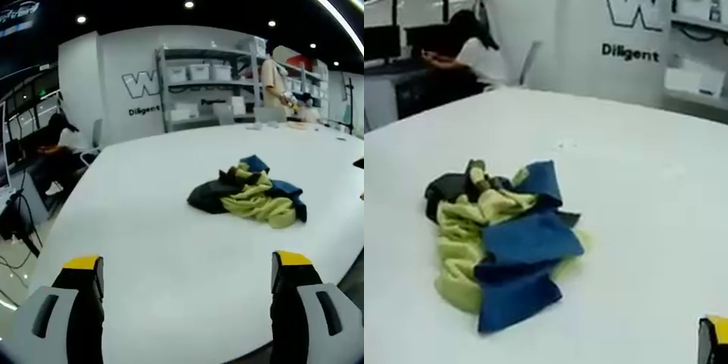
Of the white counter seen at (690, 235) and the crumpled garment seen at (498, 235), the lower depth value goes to the crumpled garment.
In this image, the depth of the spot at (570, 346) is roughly two hundred twenty-three millimetres.
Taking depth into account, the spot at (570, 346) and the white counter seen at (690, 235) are two hundred thirty-eight millimetres apart.
